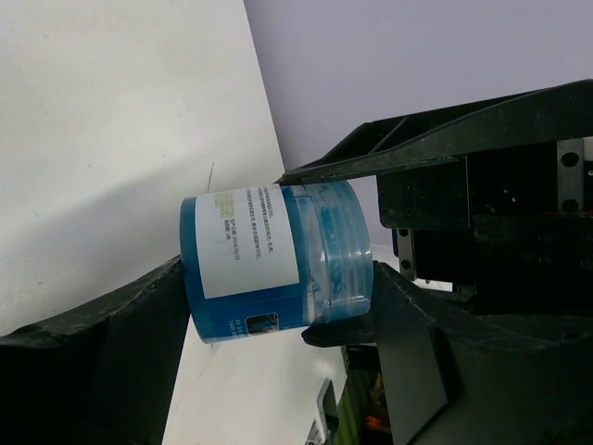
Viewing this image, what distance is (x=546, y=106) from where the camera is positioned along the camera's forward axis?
0.137 metres

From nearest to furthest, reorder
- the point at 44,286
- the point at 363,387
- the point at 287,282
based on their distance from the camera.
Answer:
1. the point at 287,282
2. the point at 44,286
3. the point at 363,387

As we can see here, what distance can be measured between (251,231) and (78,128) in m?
0.294

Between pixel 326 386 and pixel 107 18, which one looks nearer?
pixel 107 18

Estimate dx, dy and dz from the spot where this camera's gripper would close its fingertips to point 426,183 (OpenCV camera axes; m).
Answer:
(0.073, -0.039, 0.038)

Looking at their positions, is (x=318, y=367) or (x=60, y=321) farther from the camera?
(x=318, y=367)

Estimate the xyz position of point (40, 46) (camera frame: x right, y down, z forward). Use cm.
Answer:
(-22.1, -15.4, 31.0)

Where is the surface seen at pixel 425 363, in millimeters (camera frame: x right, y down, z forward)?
(30, 32, 84)

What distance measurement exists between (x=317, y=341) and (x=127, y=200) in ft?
1.003

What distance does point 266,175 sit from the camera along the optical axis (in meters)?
0.655

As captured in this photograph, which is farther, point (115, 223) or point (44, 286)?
point (115, 223)

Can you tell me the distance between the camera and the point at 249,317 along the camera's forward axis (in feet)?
0.444

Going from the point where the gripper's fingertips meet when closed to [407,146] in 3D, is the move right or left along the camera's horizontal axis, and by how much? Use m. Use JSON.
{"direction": "right", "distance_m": 0.050}

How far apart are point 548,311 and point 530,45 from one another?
541mm

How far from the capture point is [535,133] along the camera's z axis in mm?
140

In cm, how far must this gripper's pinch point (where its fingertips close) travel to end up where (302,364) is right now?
66.5

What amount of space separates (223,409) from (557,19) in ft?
2.382

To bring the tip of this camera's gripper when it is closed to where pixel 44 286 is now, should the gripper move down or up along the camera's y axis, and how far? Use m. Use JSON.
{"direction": "down", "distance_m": 0.034}

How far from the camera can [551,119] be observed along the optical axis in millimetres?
137

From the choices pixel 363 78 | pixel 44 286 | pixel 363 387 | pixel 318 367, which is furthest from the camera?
pixel 363 387

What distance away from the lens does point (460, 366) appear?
67 millimetres

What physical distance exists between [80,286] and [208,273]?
0.267 m

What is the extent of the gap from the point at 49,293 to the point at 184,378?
20.4 cm

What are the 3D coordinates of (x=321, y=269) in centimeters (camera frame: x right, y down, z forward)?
(0.9, 1.6, 13.2)

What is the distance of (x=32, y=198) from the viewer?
0.979 feet

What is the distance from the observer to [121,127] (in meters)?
0.381

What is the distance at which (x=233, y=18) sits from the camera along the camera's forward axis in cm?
58.4
